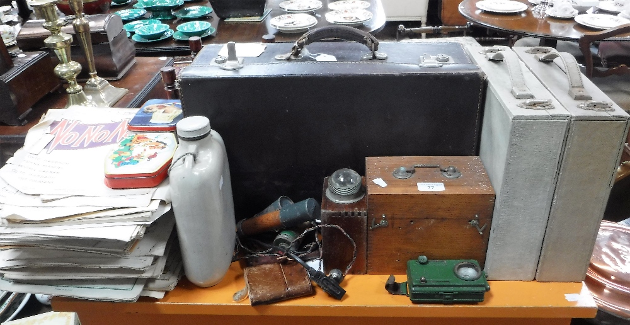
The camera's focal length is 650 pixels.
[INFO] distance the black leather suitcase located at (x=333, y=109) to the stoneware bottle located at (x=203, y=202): 304 millimetres
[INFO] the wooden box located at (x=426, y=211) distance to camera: 1143 millimetres
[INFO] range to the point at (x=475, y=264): 1169 millimetres
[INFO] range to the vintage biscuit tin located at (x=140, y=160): 1169 millimetres
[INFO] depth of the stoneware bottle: 1109 millimetres
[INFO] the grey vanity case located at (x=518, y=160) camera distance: 1069 millimetres
